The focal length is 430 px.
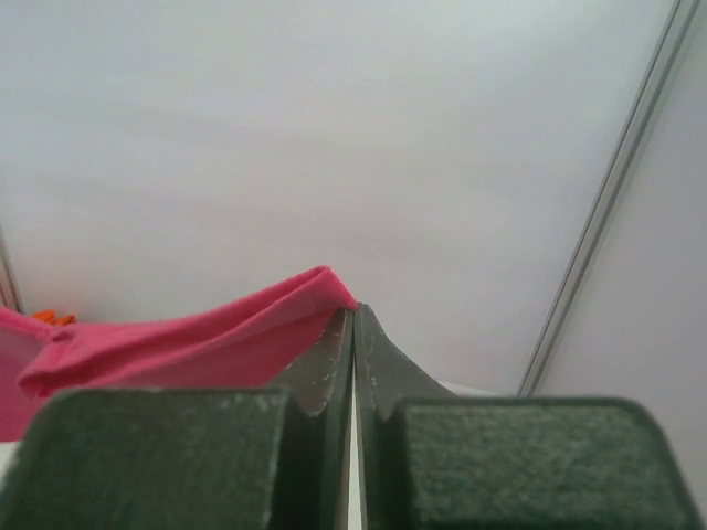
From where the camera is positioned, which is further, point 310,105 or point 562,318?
point 562,318

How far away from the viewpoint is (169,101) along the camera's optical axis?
76.6 centimetres

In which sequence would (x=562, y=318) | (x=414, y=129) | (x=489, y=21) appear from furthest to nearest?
(x=562, y=318) → (x=414, y=129) → (x=489, y=21)

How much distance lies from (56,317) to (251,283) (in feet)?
1.736

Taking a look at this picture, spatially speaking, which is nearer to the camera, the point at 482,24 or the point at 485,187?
the point at 482,24

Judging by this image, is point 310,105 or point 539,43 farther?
point 310,105

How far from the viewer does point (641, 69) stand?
2.093 ft

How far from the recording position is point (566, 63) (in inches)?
25.51

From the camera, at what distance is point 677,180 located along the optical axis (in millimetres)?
620

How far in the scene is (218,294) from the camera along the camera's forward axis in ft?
3.068

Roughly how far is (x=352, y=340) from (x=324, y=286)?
3.2 cm

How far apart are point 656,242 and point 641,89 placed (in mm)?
233

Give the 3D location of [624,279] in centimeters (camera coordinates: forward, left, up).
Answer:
(69.8, -44.1, -1.5)

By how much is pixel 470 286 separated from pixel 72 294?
0.900 m

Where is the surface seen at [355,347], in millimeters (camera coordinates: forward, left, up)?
(108, 0, -19)

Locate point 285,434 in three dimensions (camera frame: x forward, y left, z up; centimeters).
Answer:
(3.5, 0.6, -1.3)

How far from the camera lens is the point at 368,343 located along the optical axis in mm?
105

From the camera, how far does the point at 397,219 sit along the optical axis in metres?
0.799

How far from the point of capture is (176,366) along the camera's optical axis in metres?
0.153

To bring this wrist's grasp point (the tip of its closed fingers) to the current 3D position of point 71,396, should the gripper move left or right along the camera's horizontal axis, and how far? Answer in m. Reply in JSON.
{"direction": "left", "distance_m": 0.021}

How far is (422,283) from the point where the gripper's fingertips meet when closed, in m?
0.714

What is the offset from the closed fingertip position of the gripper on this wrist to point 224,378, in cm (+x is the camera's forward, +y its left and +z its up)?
(0.3, 4.5, -2.1)

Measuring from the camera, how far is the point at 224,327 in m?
0.155

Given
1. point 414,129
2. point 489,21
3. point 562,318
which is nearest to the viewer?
point 489,21

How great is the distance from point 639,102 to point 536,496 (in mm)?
802

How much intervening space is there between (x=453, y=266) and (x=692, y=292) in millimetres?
366

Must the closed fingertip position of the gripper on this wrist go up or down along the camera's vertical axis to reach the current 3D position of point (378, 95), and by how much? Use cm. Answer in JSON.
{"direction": "up", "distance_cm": 30.7}
